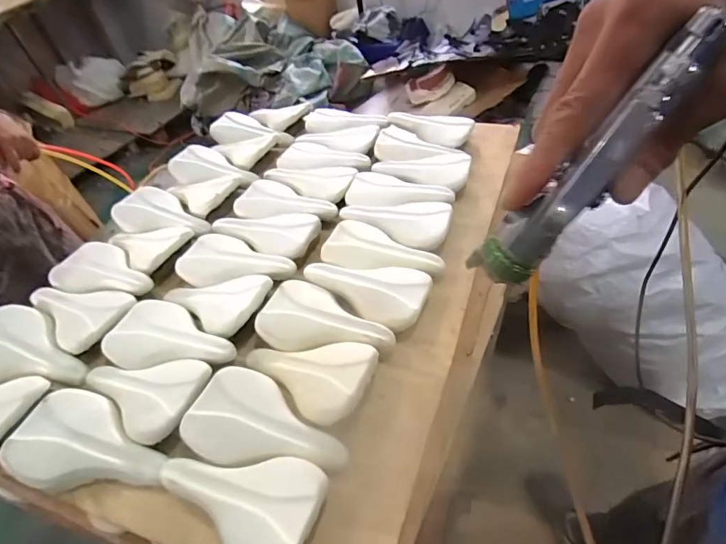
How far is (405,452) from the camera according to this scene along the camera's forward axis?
0.558 metres

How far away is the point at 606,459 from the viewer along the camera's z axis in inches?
46.91

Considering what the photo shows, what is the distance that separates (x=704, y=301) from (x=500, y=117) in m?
1.449

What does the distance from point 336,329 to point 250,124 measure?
2.801 feet

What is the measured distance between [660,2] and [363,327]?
1.823 ft

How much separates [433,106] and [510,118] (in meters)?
0.441

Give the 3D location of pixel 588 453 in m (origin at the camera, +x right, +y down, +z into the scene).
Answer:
(0.692, 0.557, 1.207)

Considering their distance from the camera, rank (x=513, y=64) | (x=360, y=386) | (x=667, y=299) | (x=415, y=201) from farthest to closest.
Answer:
(x=513, y=64)
(x=667, y=299)
(x=415, y=201)
(x=360, y=386)

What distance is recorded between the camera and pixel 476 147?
1080 millimetres

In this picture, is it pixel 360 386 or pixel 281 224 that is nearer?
pixel 360 386

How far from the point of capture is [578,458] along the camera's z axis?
1.215 metres

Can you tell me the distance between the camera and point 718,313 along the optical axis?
3.891 feet

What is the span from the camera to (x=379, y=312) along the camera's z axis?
2.228 feet

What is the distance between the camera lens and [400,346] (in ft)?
2.231

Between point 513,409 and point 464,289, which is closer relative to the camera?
point 464,289

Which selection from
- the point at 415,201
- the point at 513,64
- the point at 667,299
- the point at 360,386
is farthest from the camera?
the point at 513,64

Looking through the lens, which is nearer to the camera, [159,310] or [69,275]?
[159,310]

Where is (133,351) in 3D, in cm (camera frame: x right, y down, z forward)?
(-36.4, 13.0, 71.5)

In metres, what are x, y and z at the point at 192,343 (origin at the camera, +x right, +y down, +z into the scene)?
(-0.264, 0.114, 0.691)

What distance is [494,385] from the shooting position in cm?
146.5

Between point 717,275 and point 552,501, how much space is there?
869 mm

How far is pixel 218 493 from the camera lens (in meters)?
0.523

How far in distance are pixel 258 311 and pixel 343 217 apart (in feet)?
0.891
